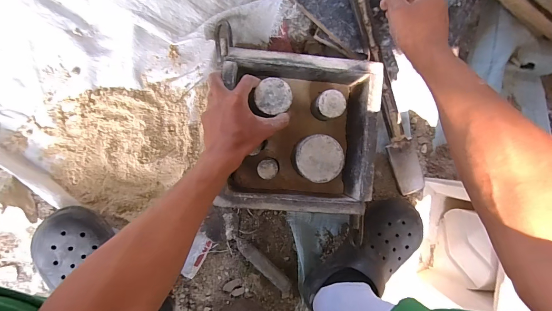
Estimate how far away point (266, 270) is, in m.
0.553
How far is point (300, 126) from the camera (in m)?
0.438
